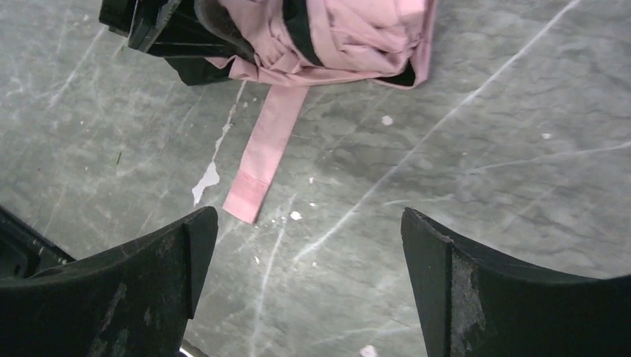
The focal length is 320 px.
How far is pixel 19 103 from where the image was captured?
1.090 ft

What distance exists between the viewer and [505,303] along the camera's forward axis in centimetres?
6.5

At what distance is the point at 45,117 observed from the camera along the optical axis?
12.62 inches

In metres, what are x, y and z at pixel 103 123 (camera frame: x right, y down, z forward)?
(-0.204, -0.050, 0.298)

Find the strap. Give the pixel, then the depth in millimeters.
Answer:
[263,160], 249 millimeters

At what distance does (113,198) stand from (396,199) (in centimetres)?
25.0

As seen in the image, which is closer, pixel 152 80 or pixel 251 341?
pixel 251 341

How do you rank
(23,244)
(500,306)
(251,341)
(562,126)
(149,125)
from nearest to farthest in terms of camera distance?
1. (500,306)
2. (562,126)
3. (251,341)
4. (149,125)
5. (23,244)

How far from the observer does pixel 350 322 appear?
0.738 ft

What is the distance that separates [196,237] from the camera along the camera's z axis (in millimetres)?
124

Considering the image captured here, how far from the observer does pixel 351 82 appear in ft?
0.766

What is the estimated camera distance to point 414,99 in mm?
221

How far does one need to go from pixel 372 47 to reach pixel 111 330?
0.173m

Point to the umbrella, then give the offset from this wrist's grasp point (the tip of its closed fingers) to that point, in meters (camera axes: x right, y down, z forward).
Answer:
(350, 36), offset (0.022, -0.096, 0.029)

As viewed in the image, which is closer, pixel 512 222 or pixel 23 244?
pixel 512 222

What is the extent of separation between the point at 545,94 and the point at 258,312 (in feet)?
0.809

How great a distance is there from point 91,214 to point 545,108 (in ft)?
1.227

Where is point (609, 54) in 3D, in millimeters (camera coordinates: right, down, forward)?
(172, -73, 190)

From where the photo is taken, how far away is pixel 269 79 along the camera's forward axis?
0.797 feet
